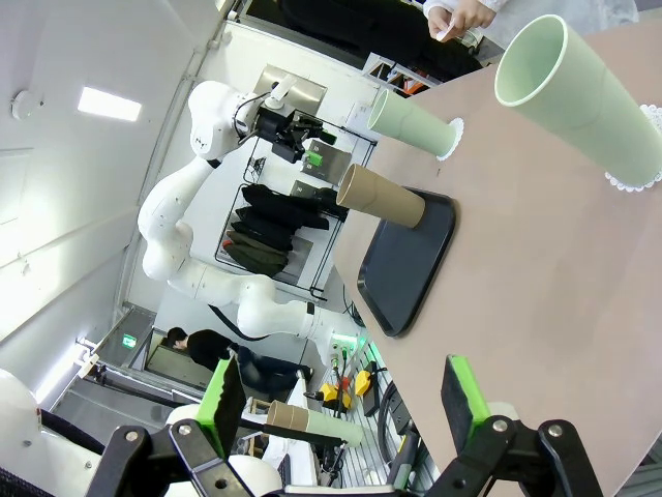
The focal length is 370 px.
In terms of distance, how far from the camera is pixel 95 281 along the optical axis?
133.89 inches

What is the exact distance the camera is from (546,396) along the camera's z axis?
11.67 inches

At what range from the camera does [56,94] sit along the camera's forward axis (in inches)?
67.02

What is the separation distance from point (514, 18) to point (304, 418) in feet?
3.45

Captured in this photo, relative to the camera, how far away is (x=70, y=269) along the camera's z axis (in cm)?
264.9

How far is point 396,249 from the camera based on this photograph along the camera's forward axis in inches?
30.02

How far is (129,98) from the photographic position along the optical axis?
107.90 inches

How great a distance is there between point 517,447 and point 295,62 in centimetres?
474.4

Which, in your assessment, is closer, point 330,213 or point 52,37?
point 52,37

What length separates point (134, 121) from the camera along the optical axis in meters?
3.05

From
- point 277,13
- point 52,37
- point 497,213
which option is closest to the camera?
point 497,213

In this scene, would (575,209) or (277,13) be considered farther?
(277,13)

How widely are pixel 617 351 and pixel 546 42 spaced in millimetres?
261

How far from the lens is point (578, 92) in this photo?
7.91 inches

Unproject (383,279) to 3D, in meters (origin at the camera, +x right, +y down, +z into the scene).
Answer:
(0.102, 0.044, 0.780)

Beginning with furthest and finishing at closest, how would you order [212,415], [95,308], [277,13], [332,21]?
[277,13], [95,308], [332,21], [212,415]

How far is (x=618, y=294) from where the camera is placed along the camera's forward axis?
25.7 cm

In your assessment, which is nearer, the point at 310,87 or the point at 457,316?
the point at 457,316

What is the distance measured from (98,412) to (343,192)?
359.0cm

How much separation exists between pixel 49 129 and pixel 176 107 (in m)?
2.32

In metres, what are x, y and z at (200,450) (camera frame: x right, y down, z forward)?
(-0.034, 0.049, 0.082)

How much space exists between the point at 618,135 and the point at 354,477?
92.6 cm

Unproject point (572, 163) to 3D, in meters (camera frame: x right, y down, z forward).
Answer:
(0.269, -0.107, 0.355)
